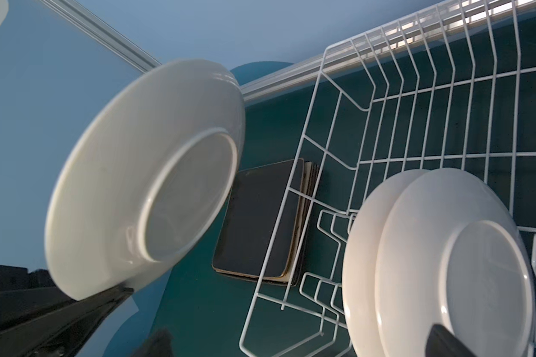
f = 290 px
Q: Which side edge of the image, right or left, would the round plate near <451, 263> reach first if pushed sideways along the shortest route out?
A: right
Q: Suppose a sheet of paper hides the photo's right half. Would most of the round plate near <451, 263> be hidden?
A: yes
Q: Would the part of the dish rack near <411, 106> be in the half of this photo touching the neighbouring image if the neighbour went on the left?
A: no
